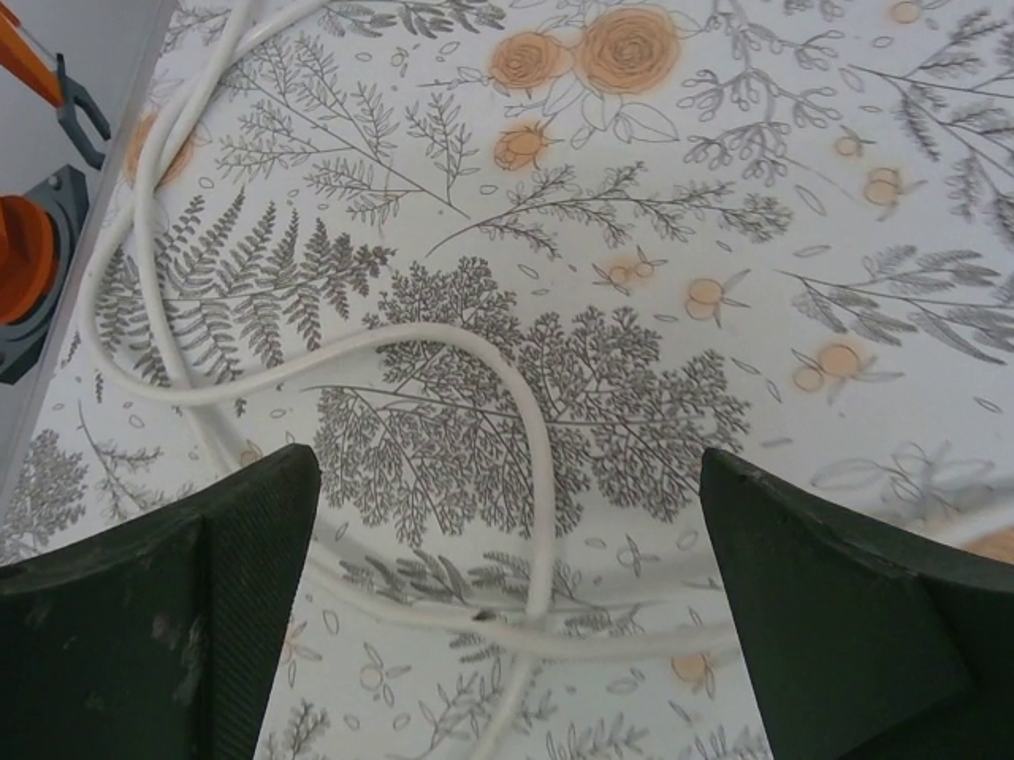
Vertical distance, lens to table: 215 millimeters
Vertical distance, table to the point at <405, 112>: 0 millimeters
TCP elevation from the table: 69 millimeters
